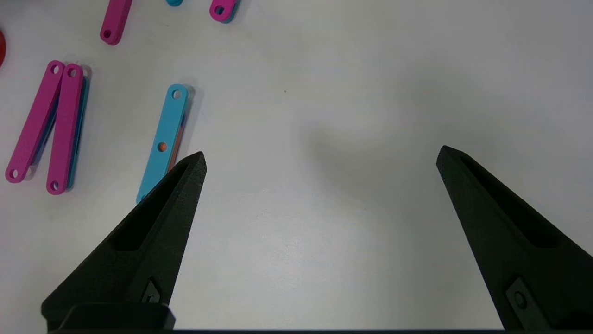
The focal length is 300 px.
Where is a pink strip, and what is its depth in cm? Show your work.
Location: (38, 118)
Endpoints: (13, 182), (60, 62)
Size in pixels = √((60 - 13)² + (182 - 62)²) = 129 px
True size ≈ 12.8 cm
Depth = focal length × true size / size in pixels = 300 × 12.8 / 129 = 29.8 cm
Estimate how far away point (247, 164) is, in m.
0.273
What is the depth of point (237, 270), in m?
0.267
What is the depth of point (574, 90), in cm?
23.8
